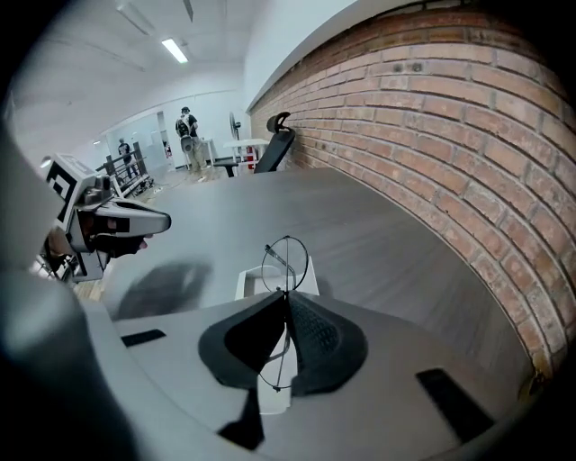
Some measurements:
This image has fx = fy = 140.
Q1. Estimate how far from the lens the point seen at (255, 281) is.
A1. 18.4 centimeters

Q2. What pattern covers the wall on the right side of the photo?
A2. It has rows of reddish-brown bricks separated by pale mortar lines.

Q3. depth of pixel (345, 291)
A3. 18.1 centimeters

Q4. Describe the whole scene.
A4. A gripper holds a pair of thin-framed glasses above a grey table, with a white tray-like object beneath them. Another handheld gripper device is at the left, and a brick wall runs along the right. In the background is a bright white room with people and what looks like gym equipment.

Q5. What's farther from the viewpoint: pixel (409, 290) or pixel (390, 123)?
A5. Pixel (390, 123)

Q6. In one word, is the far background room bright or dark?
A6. Bright

